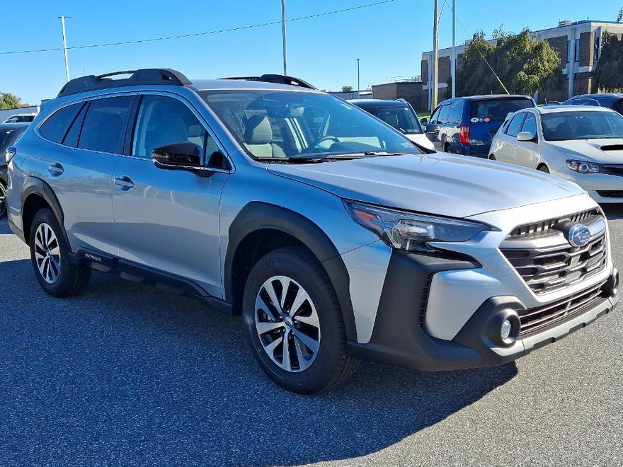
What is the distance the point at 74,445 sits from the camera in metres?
3.29

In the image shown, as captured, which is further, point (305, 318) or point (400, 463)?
point (305, 318)

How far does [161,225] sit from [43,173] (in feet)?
6.05

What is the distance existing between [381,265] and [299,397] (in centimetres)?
101

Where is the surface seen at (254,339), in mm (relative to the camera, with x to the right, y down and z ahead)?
(-332, 616, 3978)

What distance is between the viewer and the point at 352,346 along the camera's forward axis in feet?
11.1

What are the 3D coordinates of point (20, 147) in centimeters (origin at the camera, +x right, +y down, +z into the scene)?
(-264, -78, 618)

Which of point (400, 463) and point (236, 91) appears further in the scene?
point (236, 91)

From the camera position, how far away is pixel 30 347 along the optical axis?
15.5ft

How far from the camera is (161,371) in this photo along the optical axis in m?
4.21

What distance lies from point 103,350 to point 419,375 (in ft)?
6.98

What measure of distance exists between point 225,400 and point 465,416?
4.23 feet

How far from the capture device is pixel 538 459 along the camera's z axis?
3.04 meters

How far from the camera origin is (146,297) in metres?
5.96

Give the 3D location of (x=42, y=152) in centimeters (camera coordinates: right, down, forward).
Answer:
(-230, -69, 584)

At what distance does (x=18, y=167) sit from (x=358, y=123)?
10.6 feet

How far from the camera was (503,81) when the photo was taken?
51.2 m

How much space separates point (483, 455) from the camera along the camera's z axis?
10.1ft

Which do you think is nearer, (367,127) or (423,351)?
(423,351)

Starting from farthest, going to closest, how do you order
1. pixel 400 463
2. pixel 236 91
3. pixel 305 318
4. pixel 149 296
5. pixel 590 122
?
pixel 590 122
pixel 149 296
pixel 236 91
pixel 305 318
pixel 400 463

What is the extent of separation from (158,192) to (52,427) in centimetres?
162

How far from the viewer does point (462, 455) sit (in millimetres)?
3102

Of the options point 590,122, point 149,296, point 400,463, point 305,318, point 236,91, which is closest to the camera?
point 400,463
